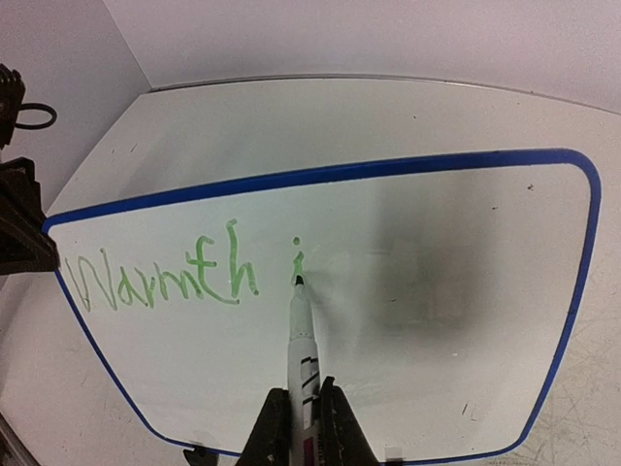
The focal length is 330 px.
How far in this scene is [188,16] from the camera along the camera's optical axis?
0.550 meters

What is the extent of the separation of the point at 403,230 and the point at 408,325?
47mm

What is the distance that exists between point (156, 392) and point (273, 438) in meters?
0.188

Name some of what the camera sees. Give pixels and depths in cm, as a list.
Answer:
- white marker (302, 340): 10.8 cm

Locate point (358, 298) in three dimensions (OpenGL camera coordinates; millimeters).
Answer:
(24, -27, -141)

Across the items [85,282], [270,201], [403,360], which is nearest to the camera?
[270,201]

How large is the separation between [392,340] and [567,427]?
211mm

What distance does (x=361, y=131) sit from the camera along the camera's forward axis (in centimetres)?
43.3

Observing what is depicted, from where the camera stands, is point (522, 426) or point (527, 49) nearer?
point (522, 426)

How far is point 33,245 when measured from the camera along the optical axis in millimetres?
160

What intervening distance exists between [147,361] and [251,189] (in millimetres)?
144

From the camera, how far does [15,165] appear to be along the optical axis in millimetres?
193

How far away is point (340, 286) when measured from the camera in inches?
5.53

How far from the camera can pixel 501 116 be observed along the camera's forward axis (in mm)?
392

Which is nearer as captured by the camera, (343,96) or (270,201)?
(270,201)

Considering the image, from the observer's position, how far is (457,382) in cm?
15.3

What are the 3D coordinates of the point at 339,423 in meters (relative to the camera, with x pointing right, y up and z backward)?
(0.008, -0.044, -0.070)

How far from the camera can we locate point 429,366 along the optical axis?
15.2 centimetres
